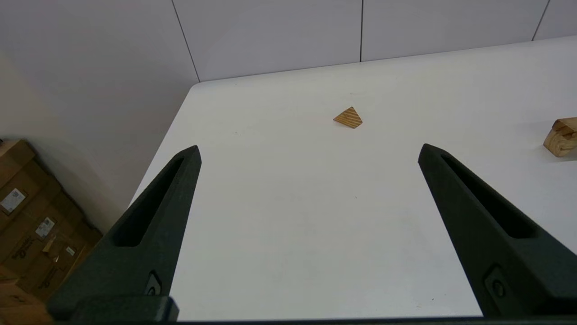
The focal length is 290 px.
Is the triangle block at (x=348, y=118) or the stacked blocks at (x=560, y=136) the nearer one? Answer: the stacked blocks
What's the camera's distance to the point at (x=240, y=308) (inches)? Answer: approximately 11.3 inches
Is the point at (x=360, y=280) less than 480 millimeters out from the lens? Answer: yes
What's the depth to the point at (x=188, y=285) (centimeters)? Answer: approximately 31.1 centimeters
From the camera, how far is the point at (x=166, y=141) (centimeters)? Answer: approximately 53.4 centimeters
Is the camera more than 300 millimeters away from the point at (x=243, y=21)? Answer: yes
